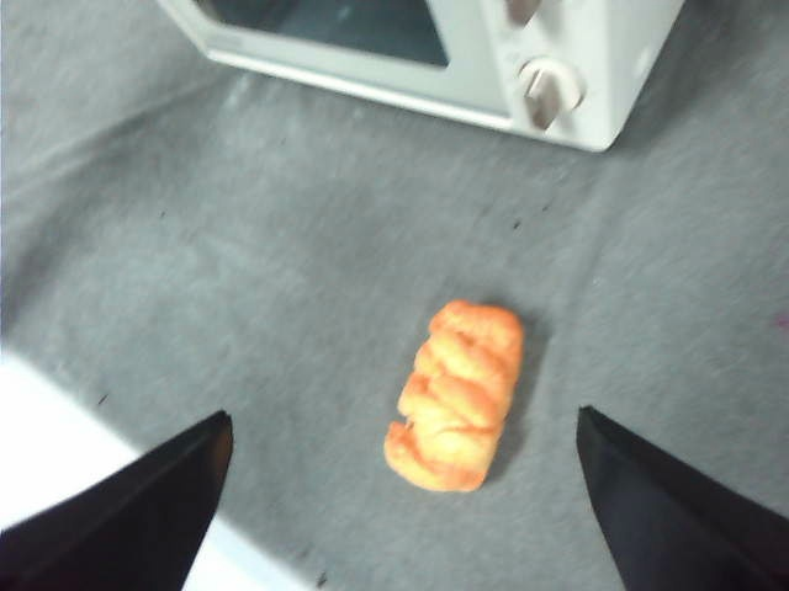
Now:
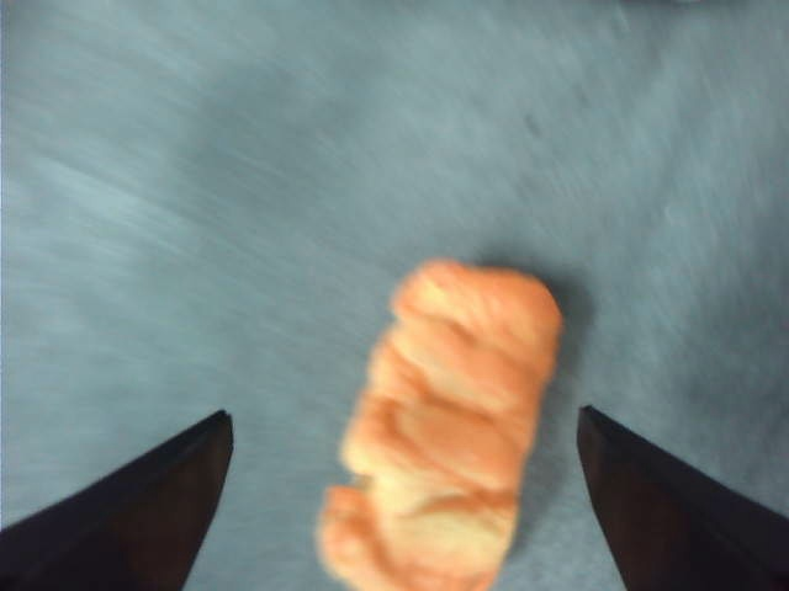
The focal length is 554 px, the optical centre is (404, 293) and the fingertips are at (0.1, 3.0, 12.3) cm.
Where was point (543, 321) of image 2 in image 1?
[512, 334]
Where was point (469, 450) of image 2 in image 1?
[467, 401]
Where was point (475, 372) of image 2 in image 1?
[472, 360]
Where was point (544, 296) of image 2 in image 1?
[514, 321]
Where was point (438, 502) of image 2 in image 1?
[449, 428]
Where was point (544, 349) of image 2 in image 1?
[511, 348]
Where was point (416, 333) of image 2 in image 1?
[439, 339]
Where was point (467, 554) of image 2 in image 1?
[463, 455]
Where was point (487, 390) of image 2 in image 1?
[478, 370]
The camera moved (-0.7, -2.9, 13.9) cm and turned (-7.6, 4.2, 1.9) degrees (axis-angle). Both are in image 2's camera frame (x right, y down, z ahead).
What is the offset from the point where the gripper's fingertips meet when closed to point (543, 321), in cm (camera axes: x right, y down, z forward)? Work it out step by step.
In image 1: (512, 334)
Lens distortion: small
Without the rotation = (512, 334) rotated by (7.6, -4.2, -1.9) degrees = (470, 257)
Shift in x = 470 − 543 = -73 px
Pixels from centre = 470 − 404 = 66 px
Depth = (focal length × move right − pixels from centre × move ahead) / shift = (554 × (-0.7) − 66 × 13.9) / (-73) = (-387.8 − 917.4) / (-73) = -1305.2 / (-73) = 17.9 cm
Right of the camera = (x − centre x) × depth / focal length = (543 − 404) × 17.9 / 554 = 4.5 cm
Down from the camera = (y − centre y) × depth / focal length = (321 − 293) × 17.9 / 554 = 0.9 cm
From the fingertips = (right, down, depth) − fingertips = (4.5, 0.9, 17.9) − (0.1, 3.0, 12.3) = (4.4, -2.1, 5.6) cm
Would the fingertips close on that exact spot? no
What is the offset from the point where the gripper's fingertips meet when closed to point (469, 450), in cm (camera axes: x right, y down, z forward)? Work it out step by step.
In image 1: (467, 401)
Lens distortion: small
Without the rotation = (467, 401) rotated by (7.6, -4.2, -1.9) degrees = (428, 324)
Shift in y = 324 − 450 = -126 px
Pixels from centre = 324 − 293 = 31 px
Depth = (focal length × move down − pixels from centre × move ahead) / shift = (554 × (-2.9) − 31 × 13.9) / (-126) = (-1606.6 − 430.9) / (-126) = -2037.5 / (-126) = 16.2 cm
Right of the camera = (x − centre x) × depth / focal length = (469 − 404) × 16.2 / 554 = 1.9 cm
Down from the camera = (y − centre y) × depth / focal length = (450 − 293) × 16.2 / 554 = 4.6 cm
From the fingertips = (right, down, depth) − fingertips = (1.9, 4.6, 16.2) − (0.1, 3.0, 12.3) = (1.8, 1.6, 3.9) cm
Would the fingertips close on that exact spot? no
